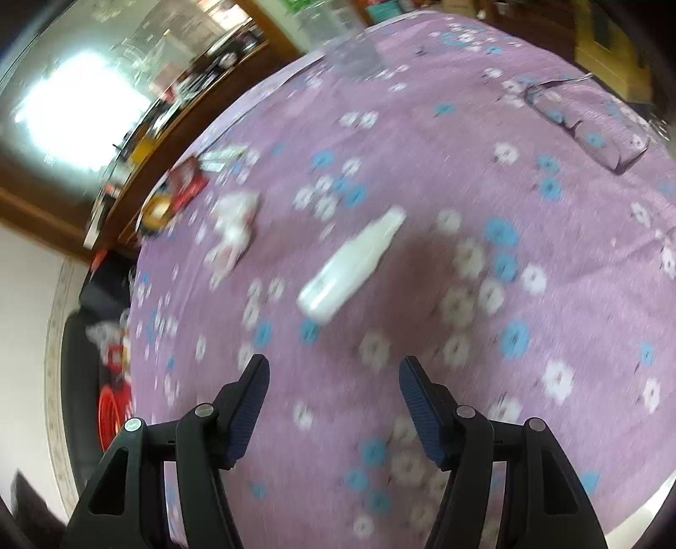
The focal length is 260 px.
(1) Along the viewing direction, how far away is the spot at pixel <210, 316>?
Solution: 0.281 meters.
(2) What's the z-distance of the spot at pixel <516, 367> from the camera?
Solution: 0.129 meters.
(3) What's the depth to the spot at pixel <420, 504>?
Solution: 0.125 meters.
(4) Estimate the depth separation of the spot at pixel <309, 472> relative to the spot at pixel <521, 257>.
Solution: 0.026 meters.
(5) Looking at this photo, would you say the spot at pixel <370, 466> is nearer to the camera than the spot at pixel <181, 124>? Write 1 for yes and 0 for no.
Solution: 1
